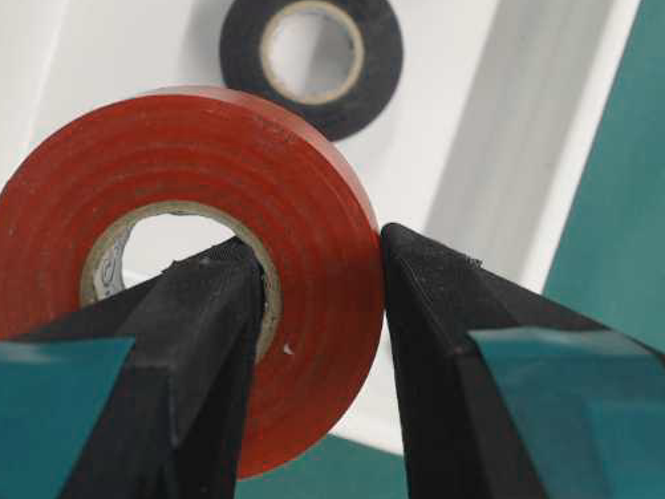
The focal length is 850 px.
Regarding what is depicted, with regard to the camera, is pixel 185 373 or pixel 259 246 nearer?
pixel 185 373

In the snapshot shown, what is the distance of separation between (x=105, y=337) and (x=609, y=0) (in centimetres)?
24.0

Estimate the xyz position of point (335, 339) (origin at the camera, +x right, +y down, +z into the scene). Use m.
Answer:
(0.000, 0.016, 0.155)

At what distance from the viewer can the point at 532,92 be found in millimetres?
313

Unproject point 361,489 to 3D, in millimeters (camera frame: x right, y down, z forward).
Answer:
(12, 98, 350)

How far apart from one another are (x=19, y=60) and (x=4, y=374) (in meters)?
0.256

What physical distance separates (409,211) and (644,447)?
0.260m

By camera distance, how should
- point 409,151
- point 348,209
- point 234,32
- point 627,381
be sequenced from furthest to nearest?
point 409,151, point 234,32, point 348,209, point 627,381

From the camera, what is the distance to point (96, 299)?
0.507 feet

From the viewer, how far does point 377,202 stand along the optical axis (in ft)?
1.089

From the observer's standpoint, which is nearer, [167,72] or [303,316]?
[303,316]

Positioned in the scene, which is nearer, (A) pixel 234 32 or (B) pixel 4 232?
(B) pixel 4 232

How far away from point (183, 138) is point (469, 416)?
80mm

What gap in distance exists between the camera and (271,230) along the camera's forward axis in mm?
149

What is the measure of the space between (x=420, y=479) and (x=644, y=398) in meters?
0.047

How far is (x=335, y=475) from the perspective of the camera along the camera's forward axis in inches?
13.74

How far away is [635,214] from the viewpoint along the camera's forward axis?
1.107 ft

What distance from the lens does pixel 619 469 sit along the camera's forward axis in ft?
0.237

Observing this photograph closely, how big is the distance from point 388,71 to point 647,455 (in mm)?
247

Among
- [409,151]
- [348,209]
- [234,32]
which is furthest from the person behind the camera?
[409,151]

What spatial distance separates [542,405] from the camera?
0.082 metres

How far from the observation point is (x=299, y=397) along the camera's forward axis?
0.519 feet

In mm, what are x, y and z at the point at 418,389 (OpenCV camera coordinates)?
(12, 20, 121)
